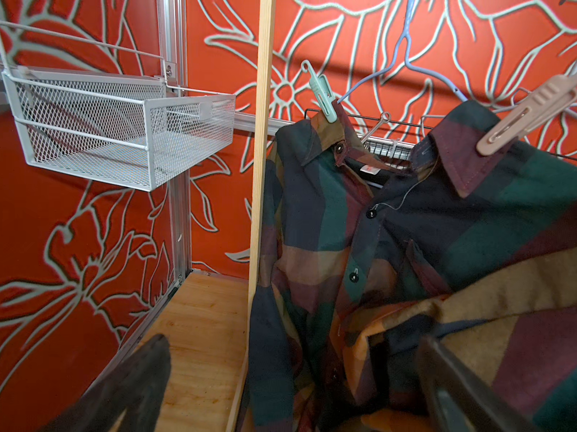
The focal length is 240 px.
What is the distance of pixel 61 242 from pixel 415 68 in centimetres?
62.7

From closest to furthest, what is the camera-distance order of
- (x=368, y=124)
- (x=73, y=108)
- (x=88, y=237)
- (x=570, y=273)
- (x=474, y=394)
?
(x=474, y=394), (x=570, y=273), (x=73, y=108), (x=88, y=237), (x=368, y=124)

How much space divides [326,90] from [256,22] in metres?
0.256

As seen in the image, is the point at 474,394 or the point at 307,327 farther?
the point at 307,327

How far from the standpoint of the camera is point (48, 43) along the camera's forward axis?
0.916 ft

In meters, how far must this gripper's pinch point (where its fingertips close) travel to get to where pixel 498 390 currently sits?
0.139

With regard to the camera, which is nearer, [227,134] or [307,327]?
[307,327]

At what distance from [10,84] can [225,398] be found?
0.467 meters

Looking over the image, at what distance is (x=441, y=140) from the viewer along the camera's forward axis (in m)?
0.184

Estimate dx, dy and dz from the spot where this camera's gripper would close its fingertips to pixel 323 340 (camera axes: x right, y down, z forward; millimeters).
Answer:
(50, 128, 274)

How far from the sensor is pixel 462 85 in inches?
17.33

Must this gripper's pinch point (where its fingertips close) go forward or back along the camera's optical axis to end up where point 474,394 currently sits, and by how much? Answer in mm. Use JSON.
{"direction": "back", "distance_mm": 31}

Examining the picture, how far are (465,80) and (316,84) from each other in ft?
1.092

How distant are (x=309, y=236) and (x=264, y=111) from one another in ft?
0.517

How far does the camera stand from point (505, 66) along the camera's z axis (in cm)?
41.9

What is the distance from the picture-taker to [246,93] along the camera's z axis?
0.498 meters

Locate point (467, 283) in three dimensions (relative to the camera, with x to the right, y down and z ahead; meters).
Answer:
(0.141, 0.050, 0.187)

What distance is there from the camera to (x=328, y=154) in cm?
30.7

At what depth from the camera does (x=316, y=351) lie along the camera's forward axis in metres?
0.386

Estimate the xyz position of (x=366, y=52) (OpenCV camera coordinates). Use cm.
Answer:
(14.6, -28.6, 43.9)

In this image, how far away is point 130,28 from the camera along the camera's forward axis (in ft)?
1.247

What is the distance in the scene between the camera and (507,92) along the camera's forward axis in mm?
435

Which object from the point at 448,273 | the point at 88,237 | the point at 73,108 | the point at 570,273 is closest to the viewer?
the point at 570,273

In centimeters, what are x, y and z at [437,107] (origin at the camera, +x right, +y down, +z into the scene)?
(29.2, -20.0, 46.0)

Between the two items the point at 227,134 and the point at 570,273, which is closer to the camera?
the point at 570,273

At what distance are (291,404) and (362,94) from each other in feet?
1.700

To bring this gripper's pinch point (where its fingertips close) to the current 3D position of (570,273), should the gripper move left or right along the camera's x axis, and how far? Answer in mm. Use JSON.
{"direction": "right", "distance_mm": 152}
